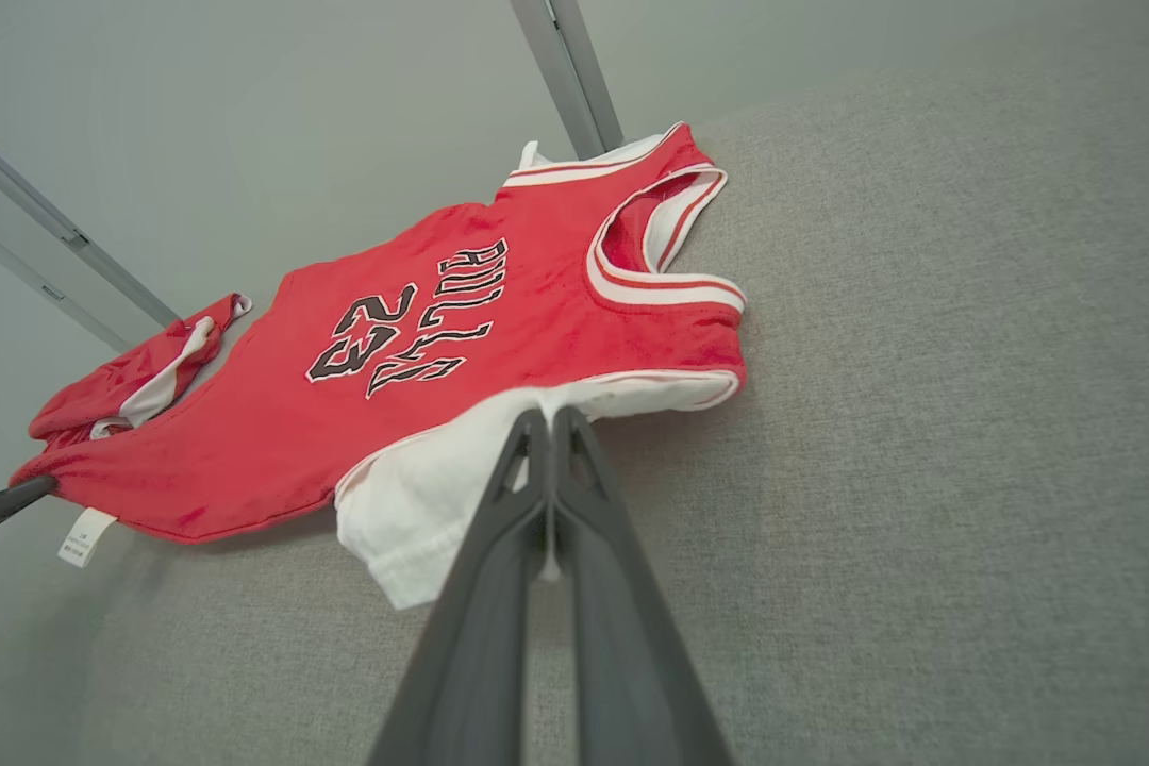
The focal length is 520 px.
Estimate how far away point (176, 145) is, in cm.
80.1
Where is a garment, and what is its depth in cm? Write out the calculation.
Location: (515, 310)
Edges: (207, 540), (713, 196)
Size in pixels = √((713 − 207)² + (540 − 196)²) = 612 px
Actual size ≈ 34.3 cm
Distance from the camera = focal length × actual size ÷ size in pixels = 520 × 34.3 ÷ 612 = 29.1 cm
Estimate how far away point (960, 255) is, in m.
0.20
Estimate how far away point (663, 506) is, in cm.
19.3
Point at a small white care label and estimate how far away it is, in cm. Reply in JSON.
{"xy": [89, 525], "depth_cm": 29.2}
